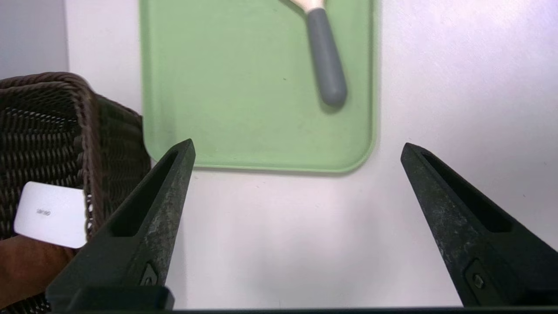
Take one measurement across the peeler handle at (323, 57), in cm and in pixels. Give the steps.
Actual size ≈ 2.2 cm
Edges: (313, 60), (338, 54)
Apparent size = sqrt((338 - 313)^2 + (60 - 54)^2) = 26 px
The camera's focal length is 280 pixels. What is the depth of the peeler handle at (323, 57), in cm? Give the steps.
Distance = focal length * actual size / apparent size = 280 * 2.2 / 26 = 23.7 cm
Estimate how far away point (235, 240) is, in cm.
32.0
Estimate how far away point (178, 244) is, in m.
0.357
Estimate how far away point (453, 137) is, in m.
0.225
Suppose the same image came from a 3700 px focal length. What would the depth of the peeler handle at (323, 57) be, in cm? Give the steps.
Distance = focal length * actual size / apparent size = 3700 * 2.2 / 26 = 313.1 cm
